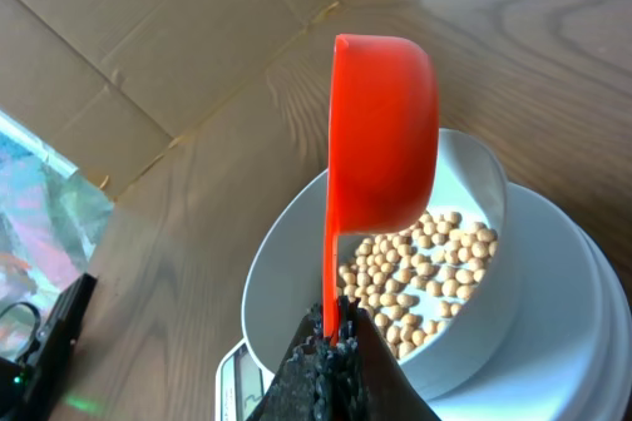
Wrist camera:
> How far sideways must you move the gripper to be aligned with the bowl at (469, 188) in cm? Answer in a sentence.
That's 6.1 centimeters right.
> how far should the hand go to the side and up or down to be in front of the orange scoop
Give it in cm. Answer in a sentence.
Shift it 1.5 centimeters right and 4.8 centimeters up.
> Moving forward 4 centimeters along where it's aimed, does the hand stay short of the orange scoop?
No.
